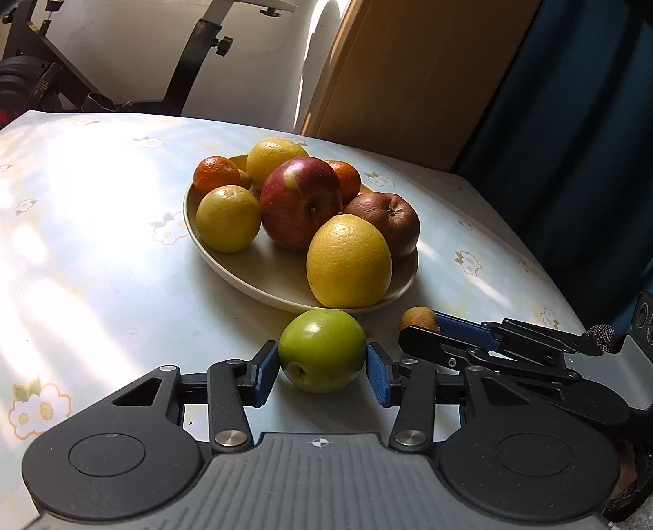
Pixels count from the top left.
What translation vector, in cm, points from the camera to the green apple? Axes: x right, y up, z backward.
(0.0, -3.5, -12.9)
